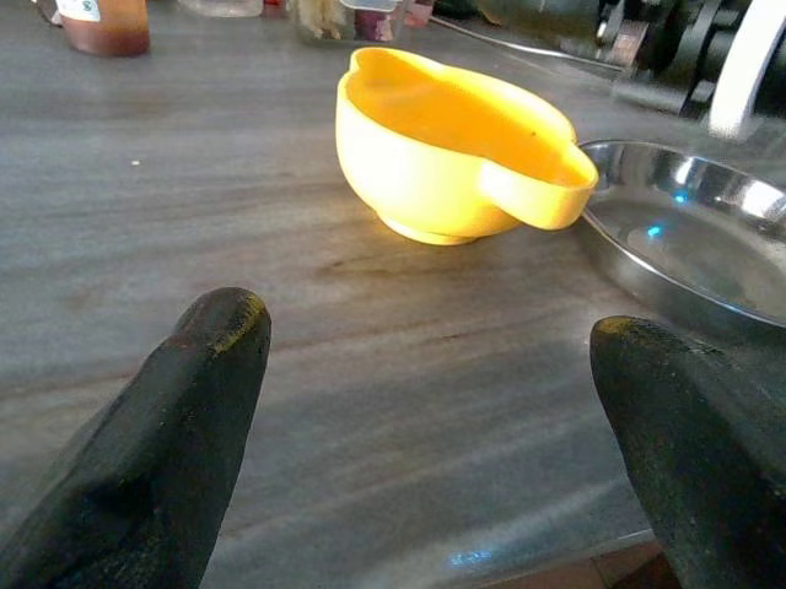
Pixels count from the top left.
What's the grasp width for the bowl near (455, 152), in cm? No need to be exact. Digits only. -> 10
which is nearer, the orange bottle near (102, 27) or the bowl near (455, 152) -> bowl
